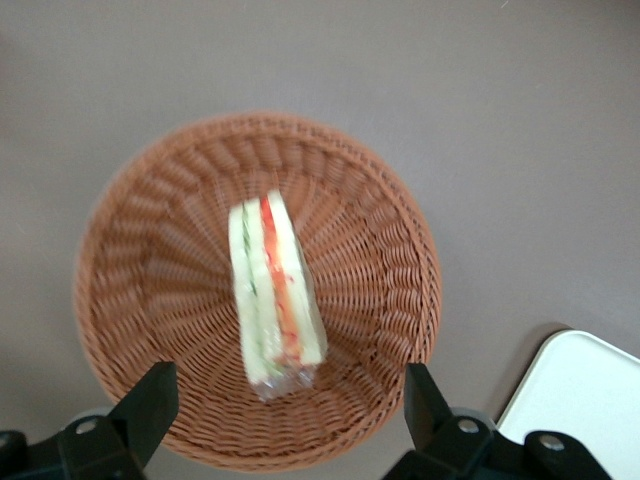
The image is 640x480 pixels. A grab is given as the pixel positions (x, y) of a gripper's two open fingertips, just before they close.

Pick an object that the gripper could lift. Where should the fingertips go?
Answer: [[221, 294], [319, 268]]

